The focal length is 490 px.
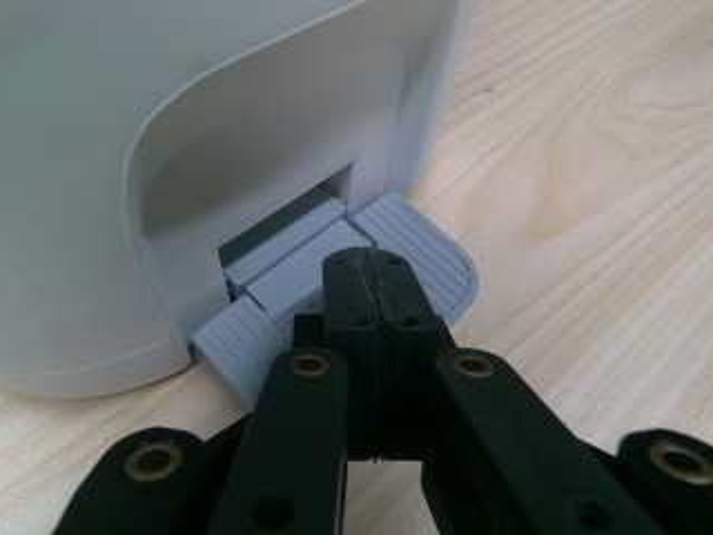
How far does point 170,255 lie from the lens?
3.46 inches

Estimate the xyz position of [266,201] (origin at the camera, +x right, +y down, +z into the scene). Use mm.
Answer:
(-19, -14, 102)

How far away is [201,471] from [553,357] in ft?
0.321

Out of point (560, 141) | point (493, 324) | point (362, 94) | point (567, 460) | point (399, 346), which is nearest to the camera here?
point (567, 460)

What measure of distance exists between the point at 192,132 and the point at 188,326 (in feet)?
0.171

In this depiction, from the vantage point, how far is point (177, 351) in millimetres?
102

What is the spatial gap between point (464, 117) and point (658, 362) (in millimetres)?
105

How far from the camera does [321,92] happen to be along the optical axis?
0.290 ft

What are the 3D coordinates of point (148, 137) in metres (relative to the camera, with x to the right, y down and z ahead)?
(-0.027, -0.017, 0.060)

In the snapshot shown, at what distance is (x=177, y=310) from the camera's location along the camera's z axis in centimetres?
10.0

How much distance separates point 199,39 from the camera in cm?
5.5

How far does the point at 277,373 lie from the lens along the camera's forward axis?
0.227 feet

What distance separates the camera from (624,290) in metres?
0.141

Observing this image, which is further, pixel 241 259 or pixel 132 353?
pixel 241 259

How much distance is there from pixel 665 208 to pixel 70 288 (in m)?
0.171

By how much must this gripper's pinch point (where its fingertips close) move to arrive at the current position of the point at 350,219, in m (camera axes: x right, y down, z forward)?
(-0.003, -0.021, 0.019)

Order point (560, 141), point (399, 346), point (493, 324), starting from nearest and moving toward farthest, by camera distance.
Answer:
point (399, 346) → point (493, 324) → point (560, 141)

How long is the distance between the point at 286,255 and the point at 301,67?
0.055 metres

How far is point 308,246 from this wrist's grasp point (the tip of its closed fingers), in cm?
2.2

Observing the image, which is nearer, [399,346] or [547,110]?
[399,346]

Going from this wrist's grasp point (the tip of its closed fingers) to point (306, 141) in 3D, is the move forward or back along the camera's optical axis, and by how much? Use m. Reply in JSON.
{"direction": "back", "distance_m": 0.017}

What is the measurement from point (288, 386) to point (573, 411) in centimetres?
8.2

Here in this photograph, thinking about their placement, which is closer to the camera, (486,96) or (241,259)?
(241,259)

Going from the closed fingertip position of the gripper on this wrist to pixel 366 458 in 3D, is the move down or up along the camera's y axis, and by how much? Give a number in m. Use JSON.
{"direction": "down", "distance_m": 0.024}

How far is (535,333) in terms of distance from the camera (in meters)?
0.131

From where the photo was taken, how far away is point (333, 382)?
0.222 ft

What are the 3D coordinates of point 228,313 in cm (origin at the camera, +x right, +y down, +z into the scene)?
(-3.0, 1.1, 11.1)
